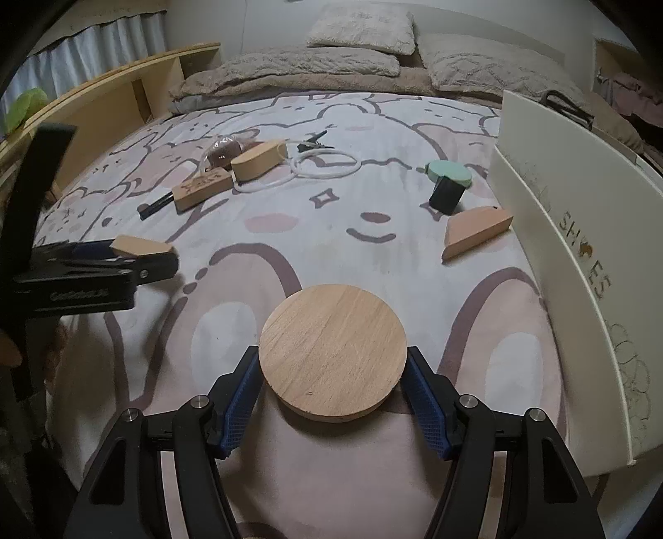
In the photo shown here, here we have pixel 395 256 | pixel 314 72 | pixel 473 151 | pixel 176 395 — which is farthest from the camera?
pixel 314 72

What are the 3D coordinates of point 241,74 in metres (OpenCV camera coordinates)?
(-0.302, -0.689, 0.584)

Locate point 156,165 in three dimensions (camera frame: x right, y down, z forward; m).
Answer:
(-0.364, -0.246, 0.387)

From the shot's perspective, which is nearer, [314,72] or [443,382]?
[443,382]

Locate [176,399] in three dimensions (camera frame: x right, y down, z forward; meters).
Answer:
(-0.087, 0.063, 0.112)

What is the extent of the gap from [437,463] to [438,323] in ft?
0.250

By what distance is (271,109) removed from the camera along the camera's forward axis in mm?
524

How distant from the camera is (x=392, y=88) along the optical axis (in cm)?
58.0

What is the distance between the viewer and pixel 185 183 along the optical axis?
273 millimetres

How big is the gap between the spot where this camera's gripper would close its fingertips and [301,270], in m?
0.065

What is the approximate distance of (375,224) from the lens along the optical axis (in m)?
0.193

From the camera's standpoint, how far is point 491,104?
524 mm

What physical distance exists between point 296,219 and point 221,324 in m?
0.106

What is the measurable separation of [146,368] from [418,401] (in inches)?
6.17

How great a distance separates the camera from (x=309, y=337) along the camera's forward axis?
4.39 inches

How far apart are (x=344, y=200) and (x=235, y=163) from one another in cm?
14.6

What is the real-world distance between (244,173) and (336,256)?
0.177 meters

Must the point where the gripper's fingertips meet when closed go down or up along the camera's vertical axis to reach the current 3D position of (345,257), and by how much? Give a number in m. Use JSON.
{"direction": "up", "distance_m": 0.055}

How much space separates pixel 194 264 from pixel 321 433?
158 millimetres

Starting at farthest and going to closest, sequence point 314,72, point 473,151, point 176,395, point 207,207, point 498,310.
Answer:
point 314,72
point 473,151
point 207,207
point 498,310
point 176,395

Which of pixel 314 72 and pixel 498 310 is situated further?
pixel 314 72

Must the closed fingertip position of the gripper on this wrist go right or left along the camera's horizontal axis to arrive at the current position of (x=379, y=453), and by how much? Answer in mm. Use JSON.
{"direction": "right", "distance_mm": 19}

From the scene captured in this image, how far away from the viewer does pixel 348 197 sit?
222 millimetres

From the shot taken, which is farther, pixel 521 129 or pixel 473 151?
pixel 473 151

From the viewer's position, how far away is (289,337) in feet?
0.365

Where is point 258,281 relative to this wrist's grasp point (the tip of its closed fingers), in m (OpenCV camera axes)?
(-0.051, -0.039, 0.037)

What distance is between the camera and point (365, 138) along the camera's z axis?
1.050ft
